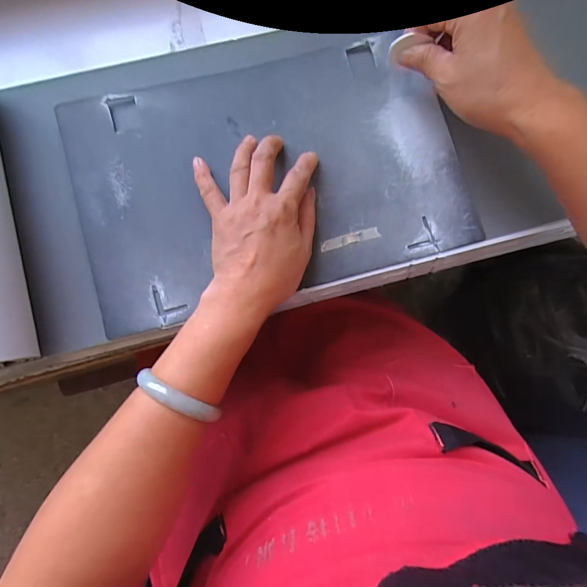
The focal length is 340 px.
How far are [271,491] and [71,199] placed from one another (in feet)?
1.046

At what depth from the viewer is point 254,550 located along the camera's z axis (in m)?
0.266

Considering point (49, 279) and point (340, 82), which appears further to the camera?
point (340, 82)

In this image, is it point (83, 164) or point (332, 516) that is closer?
point (332, 516)

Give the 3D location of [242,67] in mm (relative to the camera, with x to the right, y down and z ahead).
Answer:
(-50, -222, 333)

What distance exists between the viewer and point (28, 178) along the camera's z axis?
11.95 inches

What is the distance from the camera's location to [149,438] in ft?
0.755

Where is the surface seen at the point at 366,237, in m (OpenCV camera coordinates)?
(0.068, -0.052, 0.316)

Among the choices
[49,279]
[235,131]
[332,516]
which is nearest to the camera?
[332,516]

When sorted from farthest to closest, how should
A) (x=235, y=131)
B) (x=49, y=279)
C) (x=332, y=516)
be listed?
(x=235, y=131)
(x=49, y=279)
(x=332, y=516)

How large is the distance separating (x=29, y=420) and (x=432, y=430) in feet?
4.038

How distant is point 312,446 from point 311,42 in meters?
0.392

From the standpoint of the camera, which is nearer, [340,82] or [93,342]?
[93,342]

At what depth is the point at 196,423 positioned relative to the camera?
0.249 metres

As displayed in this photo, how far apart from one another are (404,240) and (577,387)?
599mm

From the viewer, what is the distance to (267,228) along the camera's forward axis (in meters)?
0.265

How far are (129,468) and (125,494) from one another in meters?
0.015

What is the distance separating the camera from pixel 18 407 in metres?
1.034

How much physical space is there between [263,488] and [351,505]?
8.7cm

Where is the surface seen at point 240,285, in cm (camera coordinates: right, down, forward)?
(-4.2, -0.6, 26.6)

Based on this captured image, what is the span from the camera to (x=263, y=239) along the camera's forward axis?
0.876 feet

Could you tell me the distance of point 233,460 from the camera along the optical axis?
1.170 ft

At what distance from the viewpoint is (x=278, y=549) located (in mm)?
255
